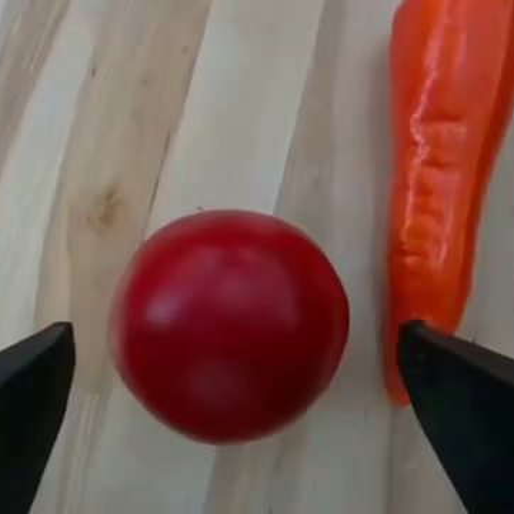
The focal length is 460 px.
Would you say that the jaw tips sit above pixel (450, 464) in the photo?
yes

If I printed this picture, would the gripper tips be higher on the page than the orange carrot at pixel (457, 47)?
no

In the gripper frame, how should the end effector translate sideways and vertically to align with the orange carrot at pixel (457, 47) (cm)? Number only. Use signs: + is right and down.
[6.7, -6.9]

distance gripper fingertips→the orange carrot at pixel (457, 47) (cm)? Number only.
11.0

